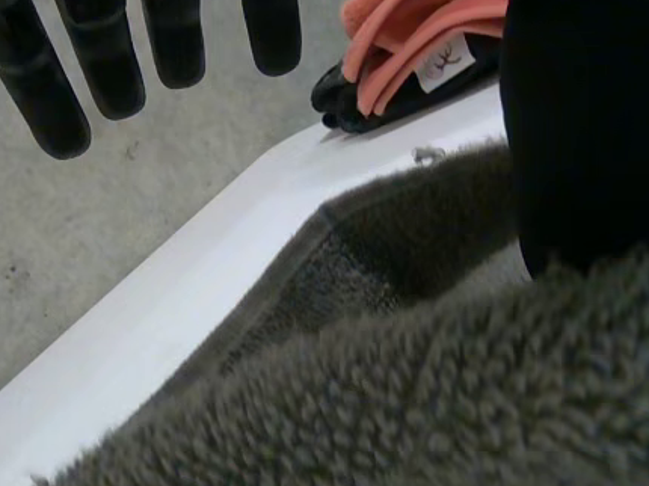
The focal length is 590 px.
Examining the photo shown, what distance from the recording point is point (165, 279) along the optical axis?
1.655ft

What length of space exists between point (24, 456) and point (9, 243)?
11.05 inches

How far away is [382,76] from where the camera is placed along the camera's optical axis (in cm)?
48.5

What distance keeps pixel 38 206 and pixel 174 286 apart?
0.671 ft

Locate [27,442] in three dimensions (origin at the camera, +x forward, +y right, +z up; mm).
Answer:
(335, -175, -118)

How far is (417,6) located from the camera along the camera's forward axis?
0.471m

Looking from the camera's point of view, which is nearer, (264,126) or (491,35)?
(491,35)

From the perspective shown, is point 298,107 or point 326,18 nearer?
point 298,107

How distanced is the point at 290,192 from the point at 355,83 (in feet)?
0.359

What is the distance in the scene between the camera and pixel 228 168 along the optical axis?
80.0 cm

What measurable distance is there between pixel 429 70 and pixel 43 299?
1.337ft

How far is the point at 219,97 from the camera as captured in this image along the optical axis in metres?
0.822

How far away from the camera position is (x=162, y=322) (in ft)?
1.307

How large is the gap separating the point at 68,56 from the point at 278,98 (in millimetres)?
364

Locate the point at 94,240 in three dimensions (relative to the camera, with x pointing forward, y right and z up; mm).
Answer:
(609, -244, 2)

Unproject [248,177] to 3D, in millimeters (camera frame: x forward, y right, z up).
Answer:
(755, -99, 84)

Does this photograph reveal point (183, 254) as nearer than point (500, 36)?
No

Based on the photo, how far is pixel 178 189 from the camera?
2.366 ft

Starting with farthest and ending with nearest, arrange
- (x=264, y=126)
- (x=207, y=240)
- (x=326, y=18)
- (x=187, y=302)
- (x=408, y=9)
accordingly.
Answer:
(x=326, y=18)
(x=264, y=126)
(x=207, y=240)
(x=408, y=9)
(x=187, y=302)

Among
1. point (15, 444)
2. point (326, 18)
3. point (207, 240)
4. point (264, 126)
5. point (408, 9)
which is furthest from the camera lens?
point (326, 18)

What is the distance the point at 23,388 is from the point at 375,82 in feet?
1.236

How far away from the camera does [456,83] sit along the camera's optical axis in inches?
18.76

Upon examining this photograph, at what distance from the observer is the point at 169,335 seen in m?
0.363
